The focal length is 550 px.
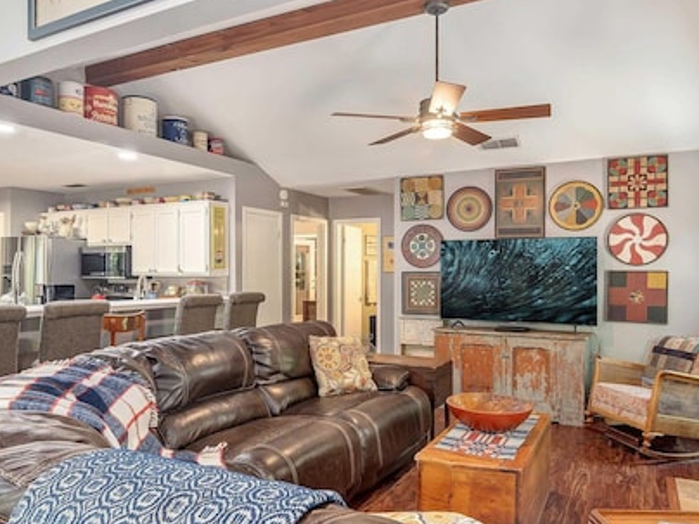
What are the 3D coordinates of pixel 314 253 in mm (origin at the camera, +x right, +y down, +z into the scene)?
(-517, -121, 8055)

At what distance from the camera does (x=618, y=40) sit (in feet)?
12.4

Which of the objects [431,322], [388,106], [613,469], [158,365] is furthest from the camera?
[431,322]

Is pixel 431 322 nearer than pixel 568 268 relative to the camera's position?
No

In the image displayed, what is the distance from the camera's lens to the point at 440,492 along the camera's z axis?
8.01 ft

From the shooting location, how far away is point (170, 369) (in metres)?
2.73

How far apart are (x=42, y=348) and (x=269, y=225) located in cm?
347

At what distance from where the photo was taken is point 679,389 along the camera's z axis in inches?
148

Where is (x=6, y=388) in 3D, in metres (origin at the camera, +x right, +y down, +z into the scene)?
(-1.03, 0.38, 1.65)

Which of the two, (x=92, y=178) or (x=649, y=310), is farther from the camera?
(x=92, y=178)

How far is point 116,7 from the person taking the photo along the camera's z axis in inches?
61.5

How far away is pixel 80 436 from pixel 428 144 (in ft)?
14.8

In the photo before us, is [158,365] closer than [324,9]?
Yes

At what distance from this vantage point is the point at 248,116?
5.45 meters

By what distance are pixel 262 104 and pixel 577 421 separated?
156 inches

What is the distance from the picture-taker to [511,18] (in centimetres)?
381

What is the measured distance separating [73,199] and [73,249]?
1.53 metres

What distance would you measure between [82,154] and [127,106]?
23.3 inches

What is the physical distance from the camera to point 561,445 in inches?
161

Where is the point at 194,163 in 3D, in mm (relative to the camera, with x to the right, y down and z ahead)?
(-1526, -968, 5459)

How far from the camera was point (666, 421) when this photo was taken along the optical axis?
12.4ft

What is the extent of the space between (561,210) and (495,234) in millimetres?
650

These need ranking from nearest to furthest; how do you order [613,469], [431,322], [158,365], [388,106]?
[158,365] < [613,469] < [388,106] < [431,322]
